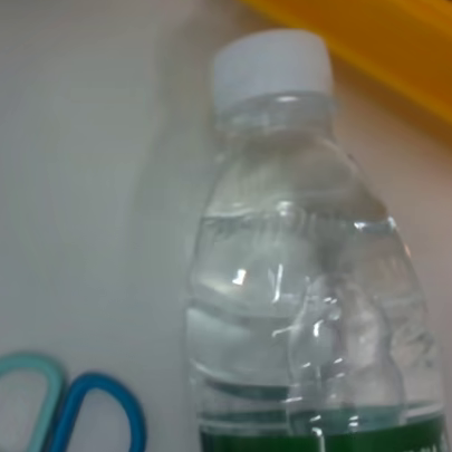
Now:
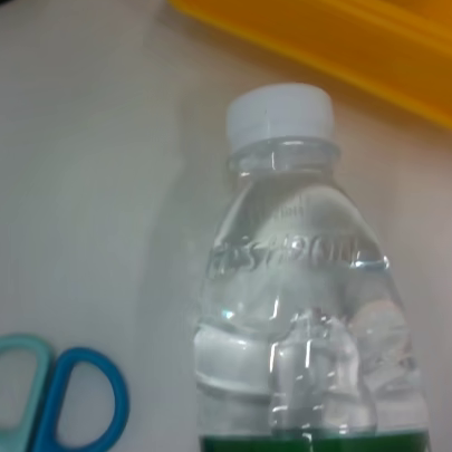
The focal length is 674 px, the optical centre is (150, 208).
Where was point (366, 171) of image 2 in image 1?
[427, 202]
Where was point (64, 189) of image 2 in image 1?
[88, 189]
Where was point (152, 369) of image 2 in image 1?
[173, 403]
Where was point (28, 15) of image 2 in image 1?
out of view
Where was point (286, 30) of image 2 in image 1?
[369, 42]
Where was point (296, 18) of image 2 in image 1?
[386, 32]
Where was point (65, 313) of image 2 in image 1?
[80, 331]
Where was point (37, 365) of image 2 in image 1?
[46, 388]
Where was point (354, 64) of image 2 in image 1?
[443, 90]
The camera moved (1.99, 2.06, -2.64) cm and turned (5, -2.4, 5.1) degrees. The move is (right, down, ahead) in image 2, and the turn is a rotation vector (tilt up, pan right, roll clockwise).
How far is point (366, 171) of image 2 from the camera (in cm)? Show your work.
Match in image 1: (427, 202)
Lens distortion: small
Corrected for the turn = (427, 202) rotated by (-5, 2.4, -5.1) degrees = (462, 235)
Shift in x = 462 - 366 = 96 px
Pixels from centre = 462 - 150 = 312 px
Depth = (focal length × move right - pixels from centre × move ahead) / shift = (674 × 1.99 - 312 × (-2.64)) / 96 = (1341.26 - (-823.68)) / 96 = 2164.94 / 96 = 22.6 cm
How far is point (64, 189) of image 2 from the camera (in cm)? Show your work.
Match in image 1: (88, 189)
Lens distortion: small
Corrected for the turn = (88, 189) rotated by (-5, 2.4, -5.1) degrees = (117, 252)
Shift in y = 252 - 189 = 63 px
Pixels from centre = 252 - 208 = 44 px
Depth = (focal length × move down - pixels from centre × move ahead) / shift = (674 × 2.06 - 44 × (-2.64)) / 63 = (1388.44 - (-116.16)) / 63 = 1504.6 / 63 = 23.9 cm
